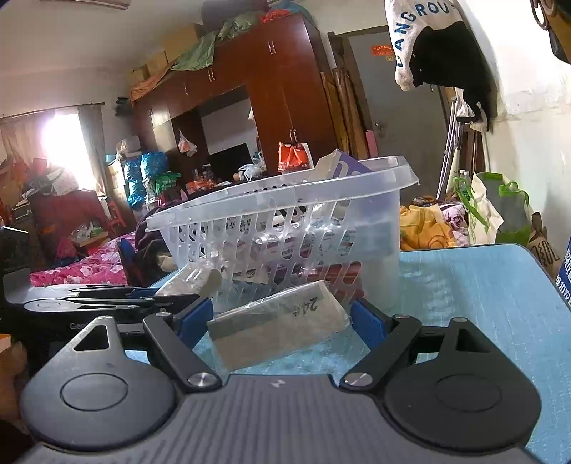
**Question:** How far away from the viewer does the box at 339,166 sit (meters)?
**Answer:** Around 0.237 m.

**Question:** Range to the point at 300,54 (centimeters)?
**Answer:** About 208.3 cm from the camera.

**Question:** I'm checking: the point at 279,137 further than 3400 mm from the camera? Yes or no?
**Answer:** no

